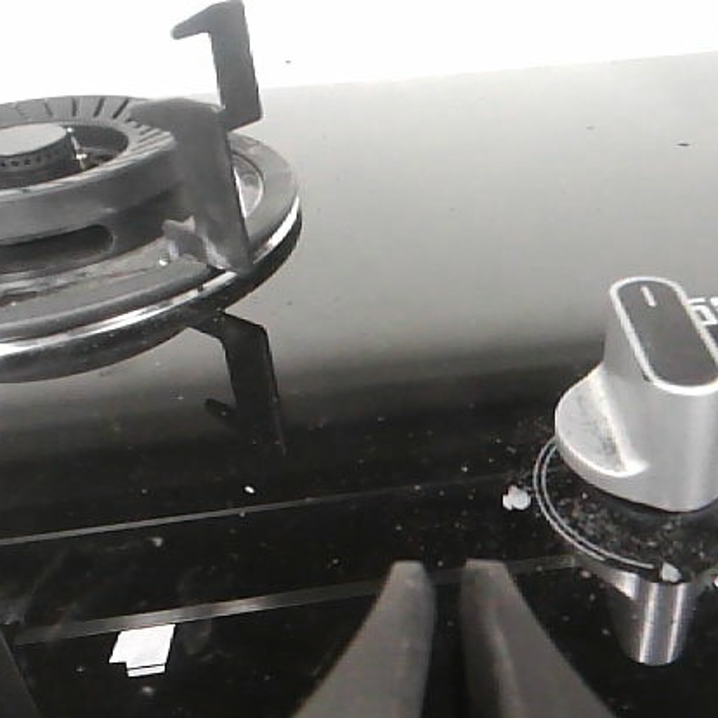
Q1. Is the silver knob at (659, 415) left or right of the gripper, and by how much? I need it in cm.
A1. right by 4.1

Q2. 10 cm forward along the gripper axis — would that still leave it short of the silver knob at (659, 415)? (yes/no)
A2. no

